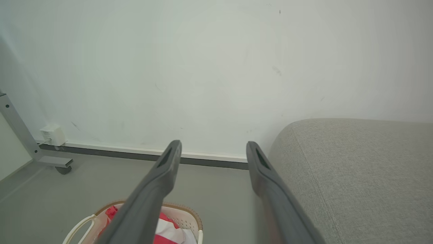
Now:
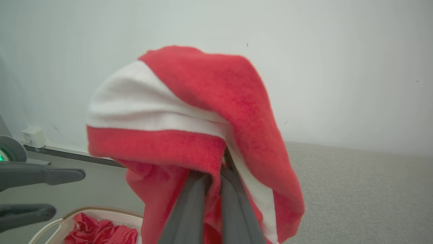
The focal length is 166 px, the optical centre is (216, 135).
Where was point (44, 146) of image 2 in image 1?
[63, 144]
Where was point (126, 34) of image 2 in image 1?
[143, 12]
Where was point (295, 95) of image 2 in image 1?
[334, 66]
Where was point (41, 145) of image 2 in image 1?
[60, 143]
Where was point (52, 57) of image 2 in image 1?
[66, 48]
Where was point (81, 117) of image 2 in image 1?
[100, 110]
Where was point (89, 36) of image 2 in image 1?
[103, 20]
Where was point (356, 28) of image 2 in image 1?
out of view
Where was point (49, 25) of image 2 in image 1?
[60, 12]
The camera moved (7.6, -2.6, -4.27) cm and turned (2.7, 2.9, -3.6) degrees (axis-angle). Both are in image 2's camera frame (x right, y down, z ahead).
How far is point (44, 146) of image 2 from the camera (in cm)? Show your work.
In image 1: (63, 144)
Lens distortion: too large to triangulate
Depth: about 83.5 cm
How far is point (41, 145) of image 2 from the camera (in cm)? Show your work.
In image 1: (60, 143)
Lens distortion: too large to triangulate
Depth: about 81.9 cm
